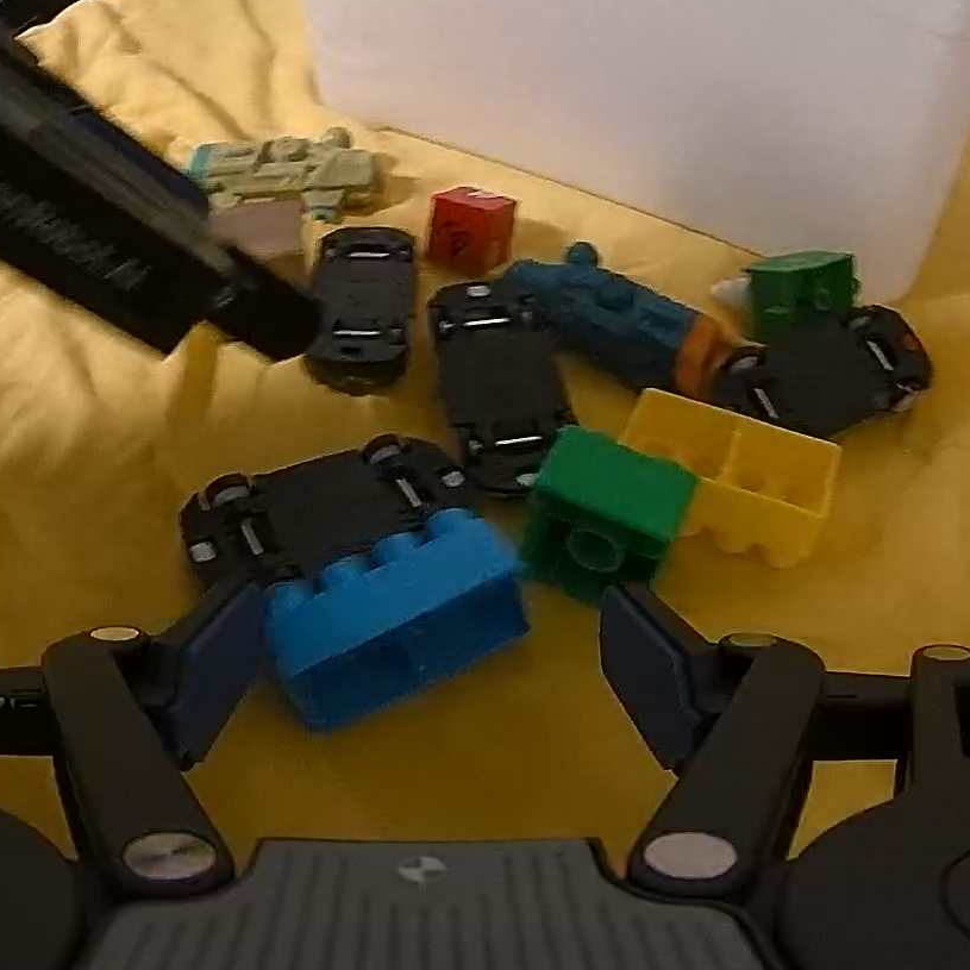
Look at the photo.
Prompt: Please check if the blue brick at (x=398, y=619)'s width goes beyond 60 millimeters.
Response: no

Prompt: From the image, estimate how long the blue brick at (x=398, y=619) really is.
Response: approx. 51 millimeters

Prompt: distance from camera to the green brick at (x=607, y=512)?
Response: approx. 172 millimeters

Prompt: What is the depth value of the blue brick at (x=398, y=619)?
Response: approx. 160 millimeters

